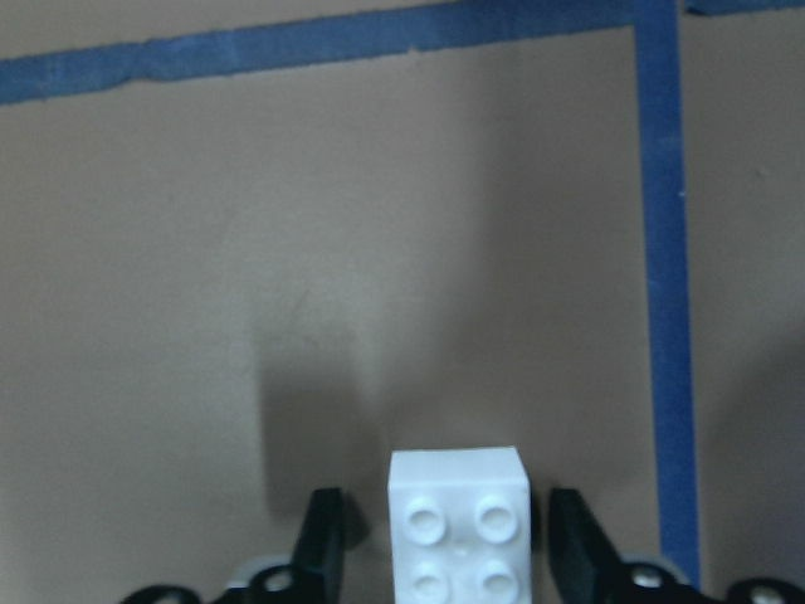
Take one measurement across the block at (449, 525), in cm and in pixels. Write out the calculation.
Physical size ~ 3.3 cm
Opposite edges: (390, 525), (530, 525)
Size in the image = 530 - 390 = 140 px
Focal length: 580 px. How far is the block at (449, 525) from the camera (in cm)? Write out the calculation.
Distance from the camera = focal length * physical size / size in the image = 580 * 3.3 / 140 = 13.7 cm
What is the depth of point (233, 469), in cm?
16.3
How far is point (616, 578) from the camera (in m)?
0.112
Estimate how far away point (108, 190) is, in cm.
15.1
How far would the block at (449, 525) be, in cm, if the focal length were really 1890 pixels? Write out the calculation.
Distance from the camera = focal length * physical size / size in the image = 1890 * 3.3 / 140 = 44.5 cm
